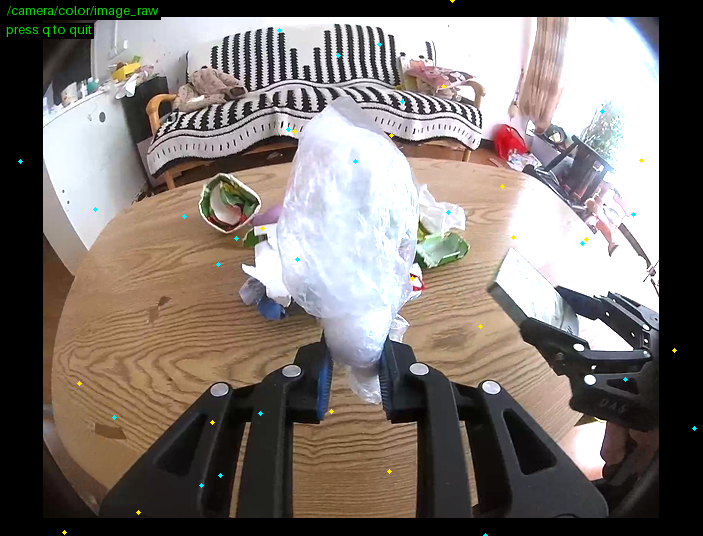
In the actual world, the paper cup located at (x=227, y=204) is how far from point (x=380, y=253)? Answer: Around 0.259 meters.
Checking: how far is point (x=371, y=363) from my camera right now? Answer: Around 0.092 meters.
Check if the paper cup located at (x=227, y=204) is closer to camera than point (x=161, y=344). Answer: No.
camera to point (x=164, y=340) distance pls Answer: Around 0.183 meters.
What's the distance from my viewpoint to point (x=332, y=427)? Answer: Around 0.154 meters.
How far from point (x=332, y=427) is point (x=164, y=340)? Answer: Around 0.189 meters.
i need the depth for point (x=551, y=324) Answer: Around 0.128 meters.
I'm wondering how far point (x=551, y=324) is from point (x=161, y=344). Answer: Around 0.355 meters.
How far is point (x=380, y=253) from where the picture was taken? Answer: Around 0.086 meters.
